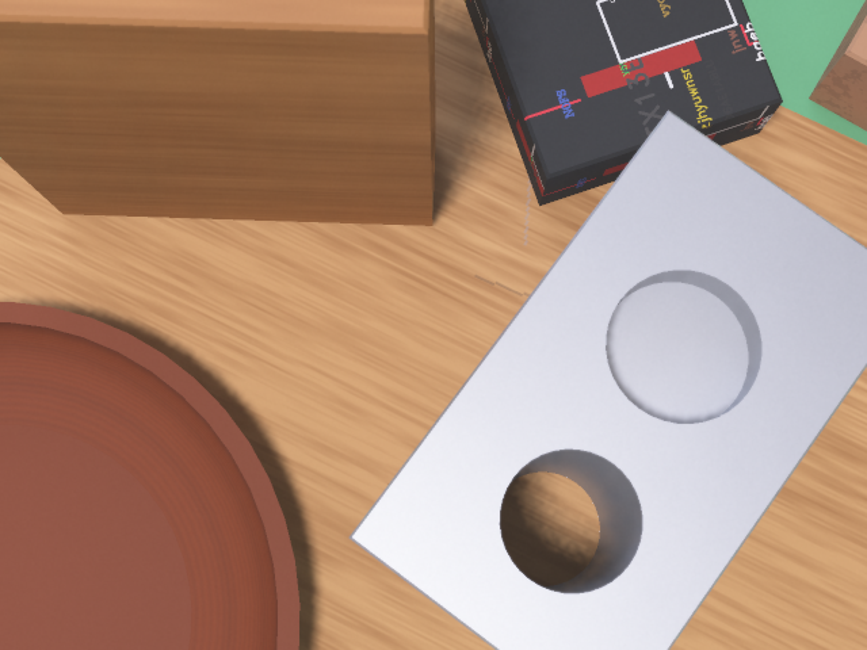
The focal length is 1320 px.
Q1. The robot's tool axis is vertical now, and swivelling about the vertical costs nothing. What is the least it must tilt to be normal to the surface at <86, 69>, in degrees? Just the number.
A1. 90

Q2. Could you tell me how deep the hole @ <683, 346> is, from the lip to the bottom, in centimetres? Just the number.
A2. 1.1

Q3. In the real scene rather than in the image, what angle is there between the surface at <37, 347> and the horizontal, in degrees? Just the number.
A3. 41

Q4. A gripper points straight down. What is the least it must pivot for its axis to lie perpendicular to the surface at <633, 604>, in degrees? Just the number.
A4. 0

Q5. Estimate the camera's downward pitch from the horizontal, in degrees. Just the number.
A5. 80

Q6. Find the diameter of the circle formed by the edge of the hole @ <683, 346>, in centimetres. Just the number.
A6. 2.9

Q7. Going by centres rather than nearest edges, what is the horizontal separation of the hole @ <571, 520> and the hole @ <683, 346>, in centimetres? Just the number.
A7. 3.9

